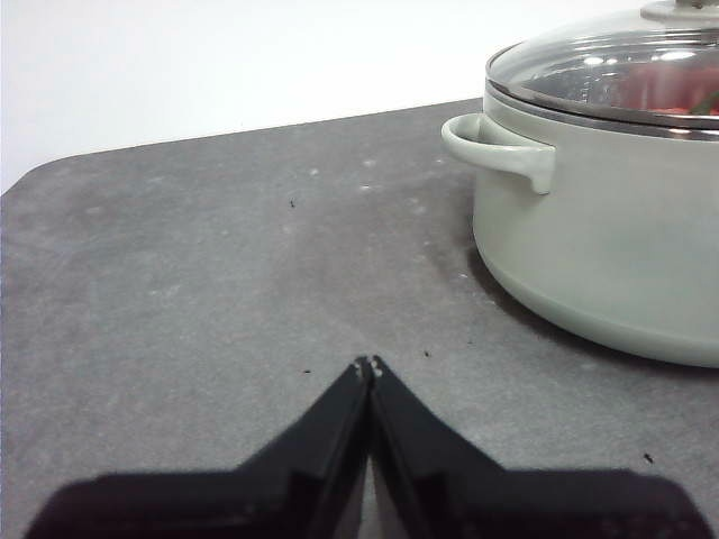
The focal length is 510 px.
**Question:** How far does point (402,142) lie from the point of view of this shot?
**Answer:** Point (402,142) is at a depth of 0.634 m.

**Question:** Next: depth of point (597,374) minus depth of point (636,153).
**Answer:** Along the viewing axis, point (597,374) lies beyond point (636,153) by 0.063 m.

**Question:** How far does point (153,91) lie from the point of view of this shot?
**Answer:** Point (153,91) has a depth from the camera of 0.677 m.

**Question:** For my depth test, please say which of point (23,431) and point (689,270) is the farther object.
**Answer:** Between point (23,431) and point (689,270), the greater distance from the camera belongs to point (23,431).

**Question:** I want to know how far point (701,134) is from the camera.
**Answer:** The range from the camera to point (701,134) is 0.201 m.

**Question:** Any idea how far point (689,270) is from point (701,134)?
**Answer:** The 3D distance between point (689,270) and point (701,134) comes to 0.060 m.

